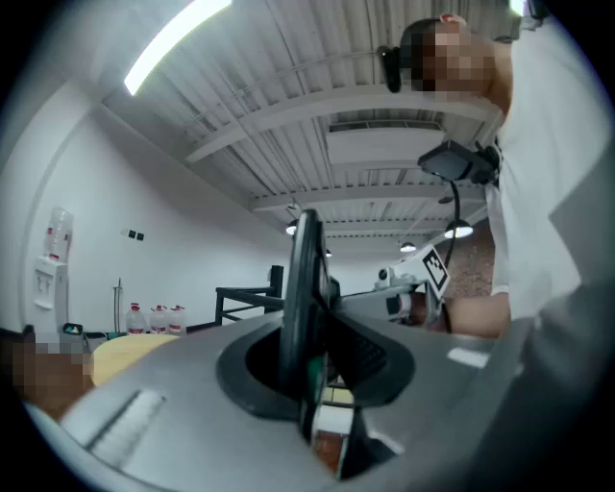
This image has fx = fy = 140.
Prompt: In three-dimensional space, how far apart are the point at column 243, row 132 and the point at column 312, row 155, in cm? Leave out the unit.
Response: 101.3

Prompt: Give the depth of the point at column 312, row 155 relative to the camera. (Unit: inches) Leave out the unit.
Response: 76.0

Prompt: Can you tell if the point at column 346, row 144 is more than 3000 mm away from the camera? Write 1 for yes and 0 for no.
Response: 0

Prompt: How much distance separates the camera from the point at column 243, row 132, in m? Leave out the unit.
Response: 1.305

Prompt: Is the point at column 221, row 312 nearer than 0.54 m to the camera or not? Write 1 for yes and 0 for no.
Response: 0

